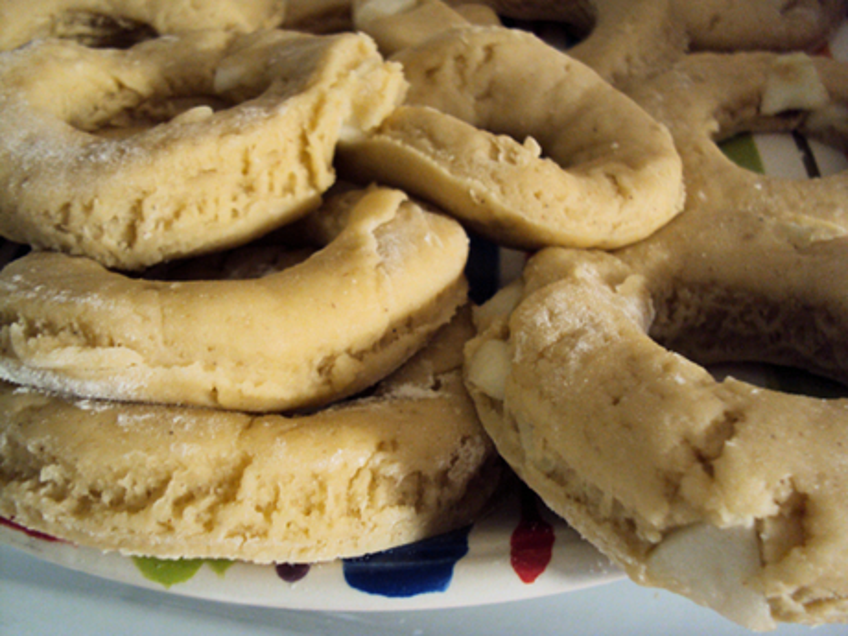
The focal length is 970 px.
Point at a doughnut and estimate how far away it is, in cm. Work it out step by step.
Position in the image: (537, 174)
Endpoints: (393, 111), (681, 192)
Apparent span = √((681 - 393)² + (192 - 111)²) = 299 px
Physical span ≈ 7.5 cm
Depth = focal length × physical span / apparent span = 970 × 7.5 / 299 = 24.3 cm
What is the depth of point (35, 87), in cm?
24.1
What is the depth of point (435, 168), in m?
0.232
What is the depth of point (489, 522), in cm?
22.3
